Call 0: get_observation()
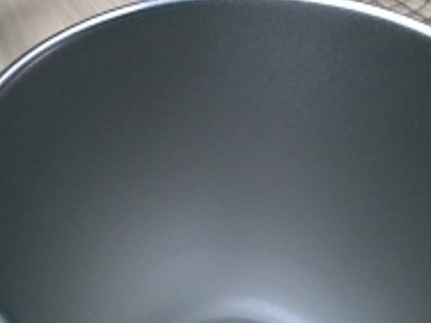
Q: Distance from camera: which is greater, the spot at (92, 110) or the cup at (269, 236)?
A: Farther: the cup at (269, 236)
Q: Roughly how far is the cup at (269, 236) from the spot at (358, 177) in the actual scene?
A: Looks like 26 millimetres.
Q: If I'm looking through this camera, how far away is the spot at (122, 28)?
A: Somewhere near 91 millimetres.
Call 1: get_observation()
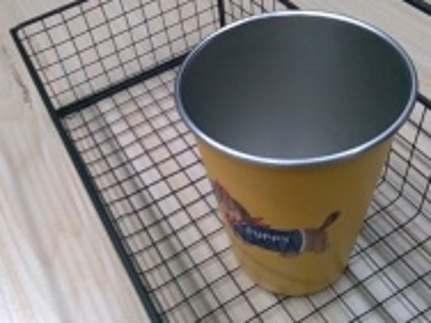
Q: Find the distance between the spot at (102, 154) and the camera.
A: Roughly 320 millimetres.
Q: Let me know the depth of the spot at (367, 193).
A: Estimated at 189 millimetres.
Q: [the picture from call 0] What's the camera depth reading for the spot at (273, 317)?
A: The camera is 122 millimetres from the spot at (273, 317).
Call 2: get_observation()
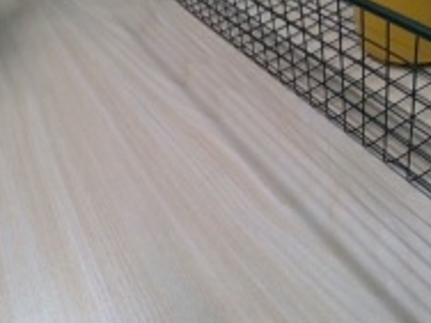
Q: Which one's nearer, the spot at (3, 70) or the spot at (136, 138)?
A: The spot at (136, 138) is closer to the camera.
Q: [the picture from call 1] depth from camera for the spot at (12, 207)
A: 302 millimetres from the camera.
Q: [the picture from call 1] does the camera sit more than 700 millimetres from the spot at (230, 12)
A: no
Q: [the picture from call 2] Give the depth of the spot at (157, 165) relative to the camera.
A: Close to 254 millimetres.
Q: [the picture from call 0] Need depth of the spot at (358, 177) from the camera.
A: I'd say 99 millimetres.
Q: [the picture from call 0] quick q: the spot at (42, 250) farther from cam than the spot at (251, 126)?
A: no
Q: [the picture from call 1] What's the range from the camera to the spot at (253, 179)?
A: It's 168 millimetres away.
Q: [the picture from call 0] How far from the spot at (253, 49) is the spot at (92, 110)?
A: About 34 millimetres.
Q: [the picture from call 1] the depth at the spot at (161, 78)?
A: It's roughly 363 millimetres from the lens.
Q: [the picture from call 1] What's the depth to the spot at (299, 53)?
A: Roughly 219 millimetres.
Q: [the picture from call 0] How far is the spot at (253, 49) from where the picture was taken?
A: 98 millimetres from the camera.
